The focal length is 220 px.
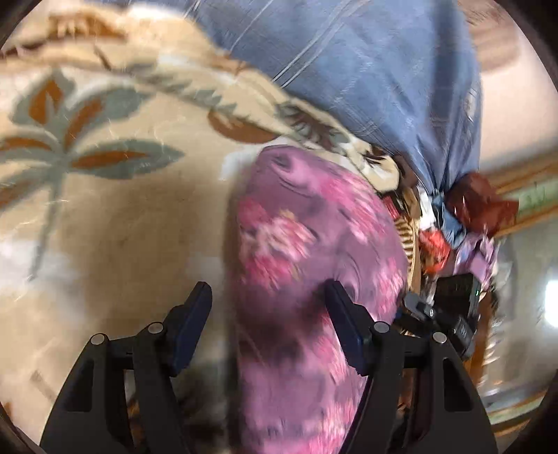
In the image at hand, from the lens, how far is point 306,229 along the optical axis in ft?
0.416

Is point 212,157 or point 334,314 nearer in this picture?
point 334,314

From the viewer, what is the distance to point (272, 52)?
0.606 feet

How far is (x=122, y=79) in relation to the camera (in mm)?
104

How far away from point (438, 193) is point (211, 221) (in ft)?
2.455

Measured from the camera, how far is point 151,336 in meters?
0.066

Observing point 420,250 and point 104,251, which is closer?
point 104,251

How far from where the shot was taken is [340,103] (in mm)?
254

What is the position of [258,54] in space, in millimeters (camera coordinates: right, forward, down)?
(-12, 184, -197)

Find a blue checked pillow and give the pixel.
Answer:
(366, 70)

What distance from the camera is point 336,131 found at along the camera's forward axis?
0.276 metres

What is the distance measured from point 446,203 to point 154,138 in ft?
2.575

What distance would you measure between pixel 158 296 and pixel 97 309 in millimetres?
34

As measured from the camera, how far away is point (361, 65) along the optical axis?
0.209 metres

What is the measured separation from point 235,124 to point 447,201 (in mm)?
724

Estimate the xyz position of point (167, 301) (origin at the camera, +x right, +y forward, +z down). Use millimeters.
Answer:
(-53, 99, 38)

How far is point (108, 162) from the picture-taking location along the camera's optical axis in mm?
93

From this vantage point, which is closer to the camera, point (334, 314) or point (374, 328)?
point (374, 328)
